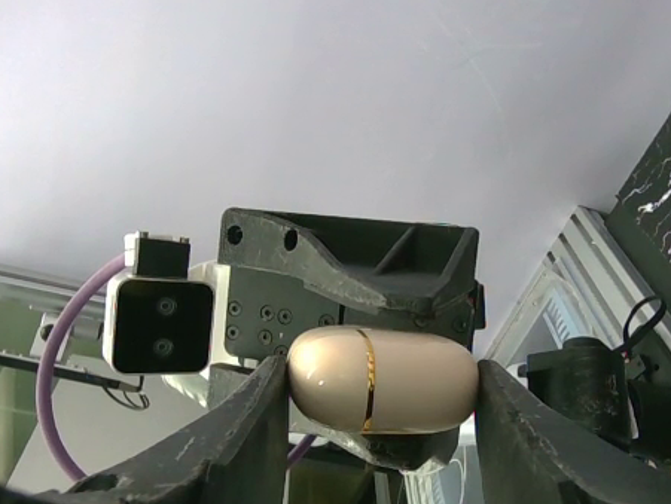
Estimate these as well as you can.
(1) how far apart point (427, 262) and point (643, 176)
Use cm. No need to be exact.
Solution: About 50cm apart.
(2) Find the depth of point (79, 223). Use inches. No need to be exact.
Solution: Roughly 28in.
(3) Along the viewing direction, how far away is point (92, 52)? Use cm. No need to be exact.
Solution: The depth is 61cm.
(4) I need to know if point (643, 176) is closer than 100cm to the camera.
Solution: yes
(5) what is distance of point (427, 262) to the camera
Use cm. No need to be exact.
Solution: I'd say 21cm.
